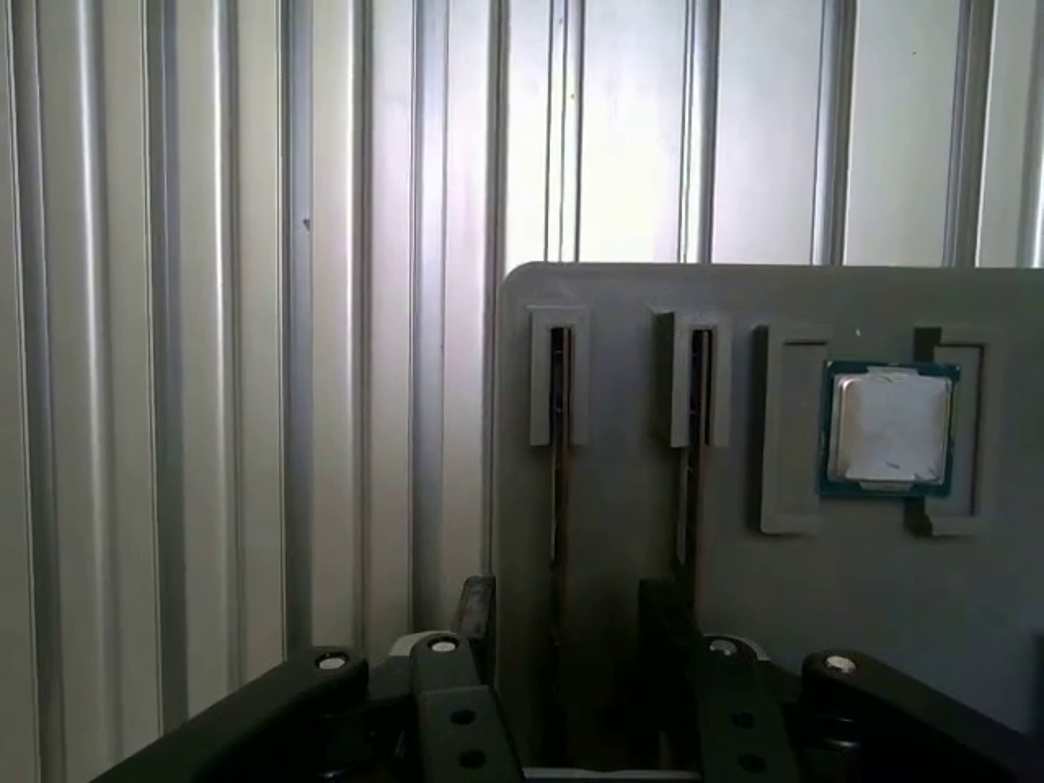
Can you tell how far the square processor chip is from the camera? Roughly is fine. Looking through the camera, the square processor chip is about 7 inches away.
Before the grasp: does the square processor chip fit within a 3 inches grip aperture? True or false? true
